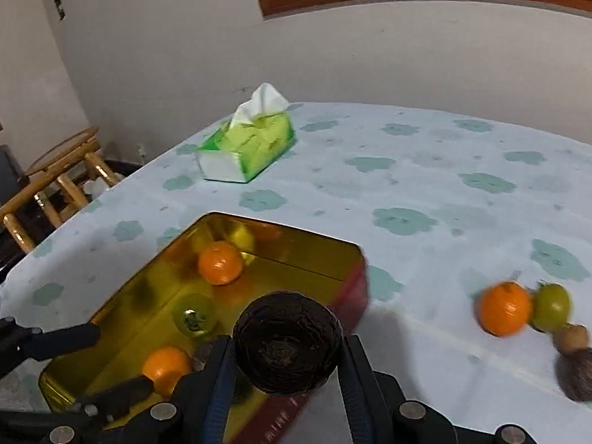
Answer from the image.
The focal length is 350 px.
(1) The dark round fruit at pixel (287,340) won't move. To reach it, does the tray at pixel (284,258) go up or down in the image?
Solution: Down.
(2) Is the fruit group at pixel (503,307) positioned nearer to the camera than the tray at pixel (284,258), or farther away from it? Answer with closer or farther.
Solution: Closer.
(3) Hey, can you tell me if the dark round fruit at pixel (287,340) is narrower than 1 inch? Yes or no?
Solution: No.
(4) Which side of the image would the tray at pixel (284,258) move toward on its way to the fruit group, the left or the right?
Solution: Right.
(5) one word, left or right: which side of the tray at pixel (284,258) is the green tomato at pixel (550,302) on in the picture?
Solution: Right.
(6) Someone wants to drag the dark round fruit at pixel (287,340) to the green tomato at pixel (550,302). Do they drag it right or left in the picture?
Solution: Right.
